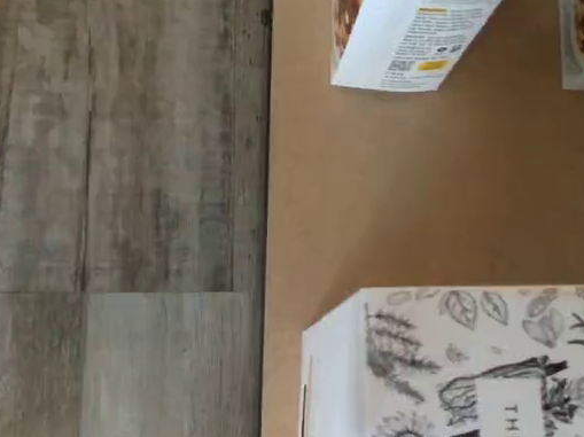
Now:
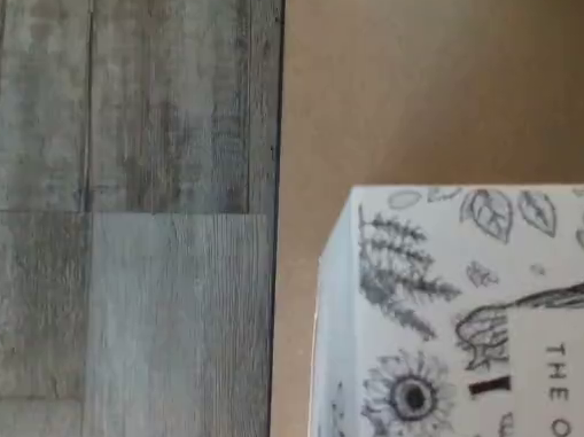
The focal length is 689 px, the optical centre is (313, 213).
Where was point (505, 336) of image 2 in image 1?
[474, 399]
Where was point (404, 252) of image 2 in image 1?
[400, 338]
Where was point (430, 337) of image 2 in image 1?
[420, 401]
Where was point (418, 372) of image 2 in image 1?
[412, 428]
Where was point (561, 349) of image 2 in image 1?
[515, 408]
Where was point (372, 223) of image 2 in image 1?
[375, 316]
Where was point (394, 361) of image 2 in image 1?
[394, 420]
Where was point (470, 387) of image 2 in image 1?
out of view
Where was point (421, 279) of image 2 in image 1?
[413, 357]
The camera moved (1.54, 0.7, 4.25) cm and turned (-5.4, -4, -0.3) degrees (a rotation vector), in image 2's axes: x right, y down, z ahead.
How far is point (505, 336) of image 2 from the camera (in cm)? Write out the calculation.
Match in image 1: (474, 399)
Lens distortion: small
With the camera's turn undone = (474, 399) rotated by (5.4, 4, 0.3) degrees = (521, 335)
Parallax in x = 521 - 505 = 16 px
Pixels from centre = 521 - 313 = 208 px
Depth = (focal length * move right - pixels from centre * move ahead) / parallax = (689 * 1.54 - 208 * 4.25) / 16 = (1061.06 - 884) / 16 = 177.06 / 16 = 11.1 cm
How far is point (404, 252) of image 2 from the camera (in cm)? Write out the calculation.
Match in image 1: (400, 338)
Lens distortion: small
With the camera's turn undone = (400, 338) rotated by (5.4, 4, 0.3) degrees = (448, 273)
Parallax in x = 448 - 404 = 44 px
Pixels from centre = 448 - 313 = 135 px
Depth = (focal length * move right - pixels from centre * move ahead) / parallax = (689 * 1.54 - 135 * 4.25) / 44 = (1061.06 - 573.75) / 44 = 487.31 / 44 = 11.1 cm
